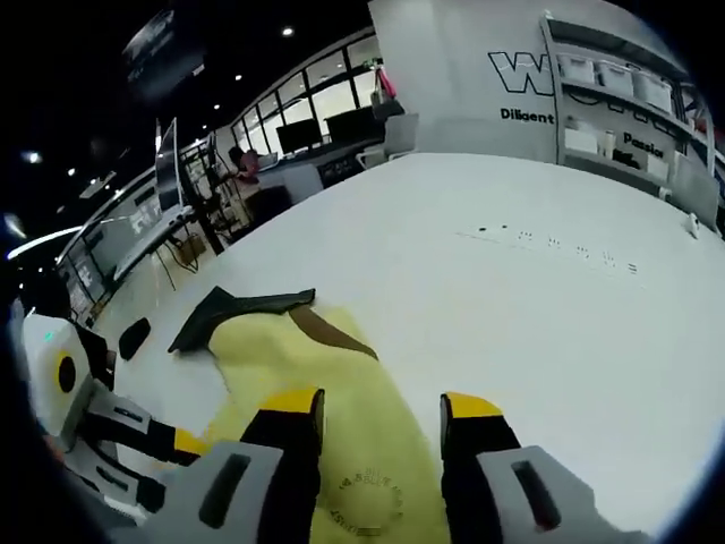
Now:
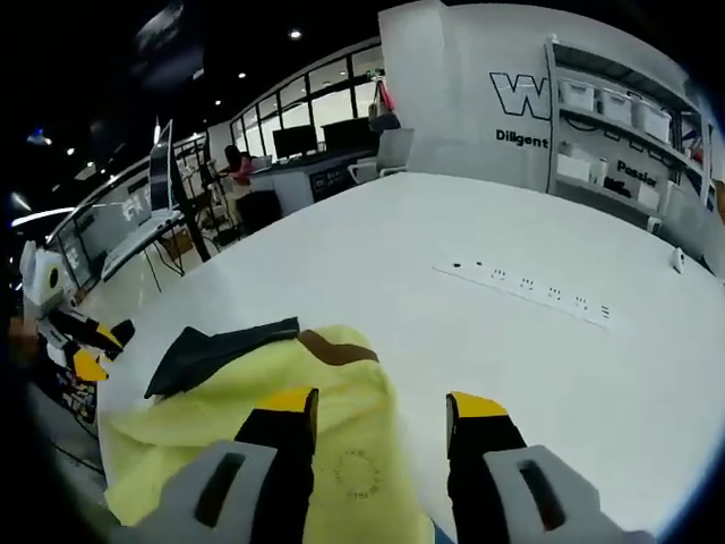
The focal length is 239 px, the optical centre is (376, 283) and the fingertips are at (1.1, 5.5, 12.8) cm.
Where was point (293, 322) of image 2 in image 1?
[311, 293]
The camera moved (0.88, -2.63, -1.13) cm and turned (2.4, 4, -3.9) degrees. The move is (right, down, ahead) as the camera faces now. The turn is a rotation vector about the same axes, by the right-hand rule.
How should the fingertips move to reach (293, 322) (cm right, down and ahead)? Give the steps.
In image 1: (311, 293)
Lens distortion: too large to triangulate
Depth by eye ≈ 25.5 cm
Right of the camera ≈ -9.3 cm
Down from the camera ≈ 4.4 cm
From the fingertips = (right, down, depth) − fingertips = (-9.3, 4.4, 25.5) − (1.1, 5.5, 12.8) = (-10.4, -1.1, 12.7) cm
Between the fingers? no
